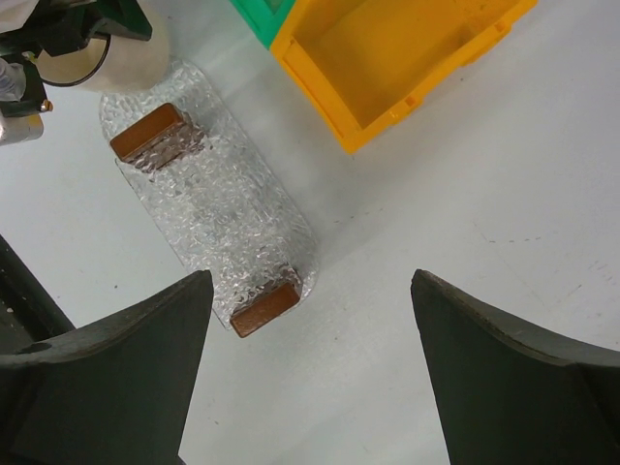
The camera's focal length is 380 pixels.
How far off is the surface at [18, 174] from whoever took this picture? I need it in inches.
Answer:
15.2 in
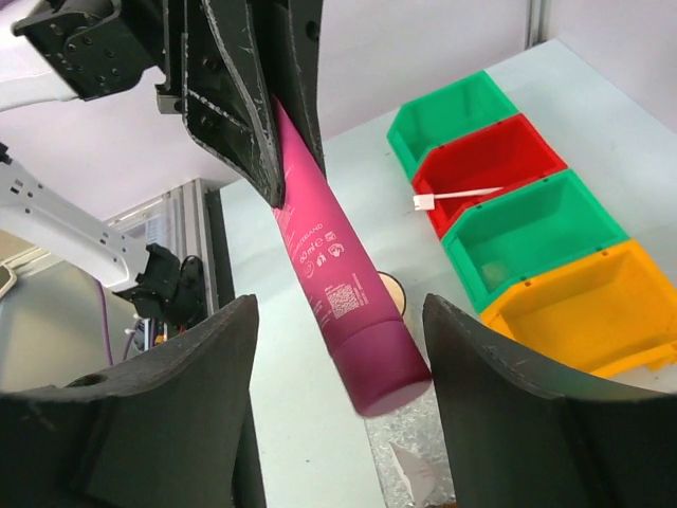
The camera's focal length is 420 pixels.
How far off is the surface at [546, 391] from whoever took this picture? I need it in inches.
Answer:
2.6 in
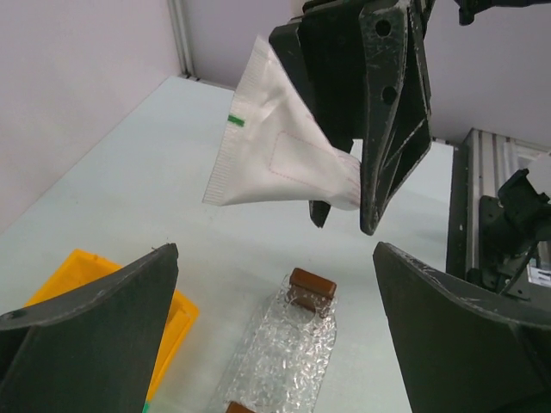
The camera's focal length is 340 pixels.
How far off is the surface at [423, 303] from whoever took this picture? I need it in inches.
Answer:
3.9 in
